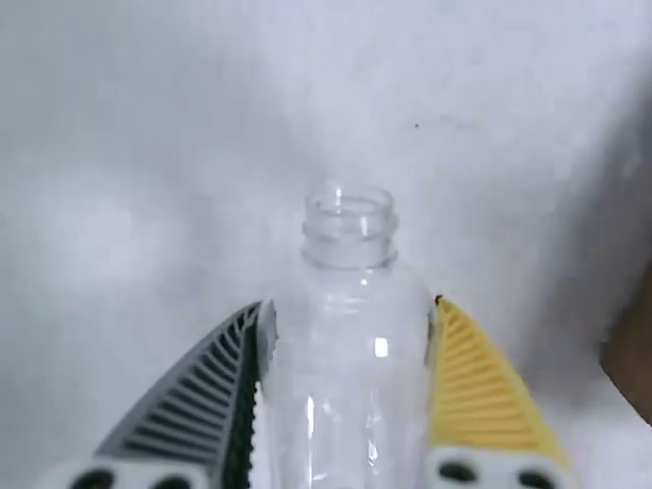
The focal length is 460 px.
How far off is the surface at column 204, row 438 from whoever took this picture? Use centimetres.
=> 8.2cm.
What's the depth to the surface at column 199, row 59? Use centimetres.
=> 14.1cm.
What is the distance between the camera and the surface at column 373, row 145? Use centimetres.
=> 15.1cm.
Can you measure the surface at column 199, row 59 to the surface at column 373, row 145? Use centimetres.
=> 6.0cm.
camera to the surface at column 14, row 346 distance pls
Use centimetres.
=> 17.6cm.
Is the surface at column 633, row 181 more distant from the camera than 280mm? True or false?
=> False.
